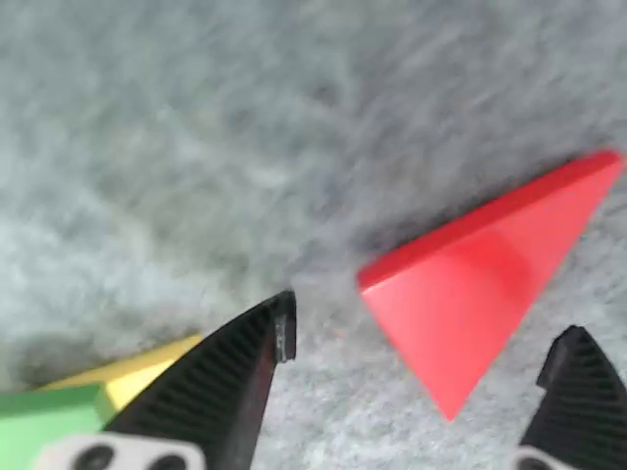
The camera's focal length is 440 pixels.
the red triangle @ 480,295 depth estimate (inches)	4.6
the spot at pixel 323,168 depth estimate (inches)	4.2
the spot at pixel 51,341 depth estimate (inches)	5.1
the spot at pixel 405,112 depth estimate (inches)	3.9
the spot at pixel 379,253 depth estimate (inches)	4.7
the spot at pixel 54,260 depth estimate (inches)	4.5
